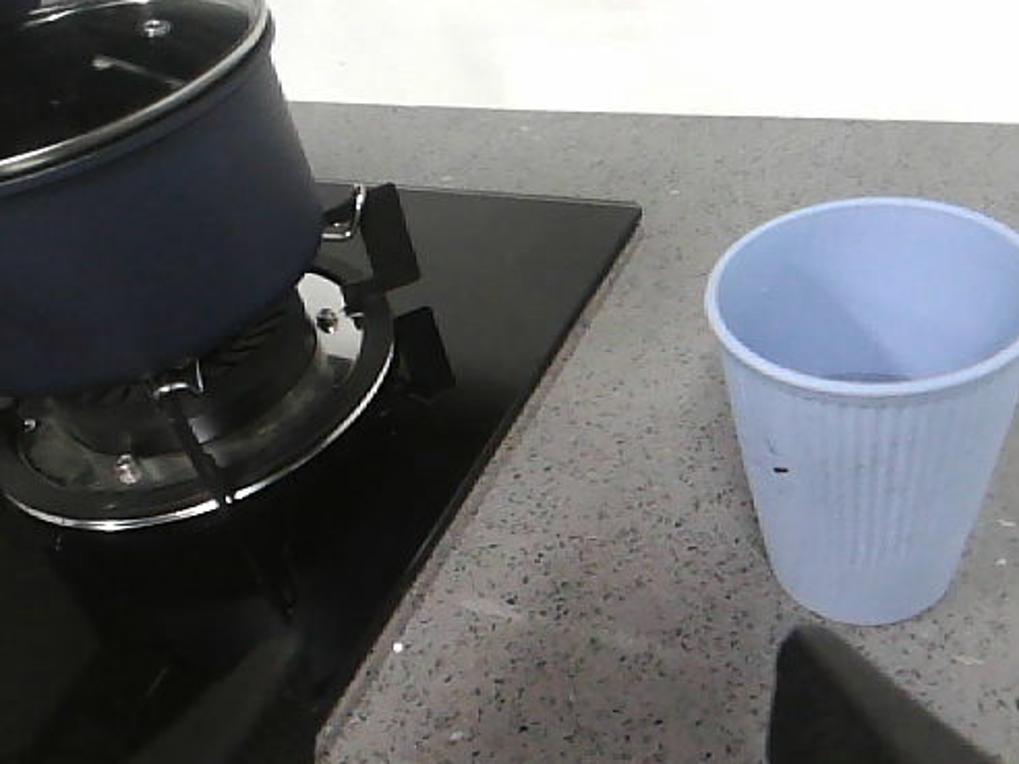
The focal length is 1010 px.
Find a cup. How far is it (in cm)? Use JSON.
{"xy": [881, 321], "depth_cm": 29.9}
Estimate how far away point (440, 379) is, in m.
0.426
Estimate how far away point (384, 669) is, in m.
0.328
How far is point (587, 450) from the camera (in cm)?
38.9
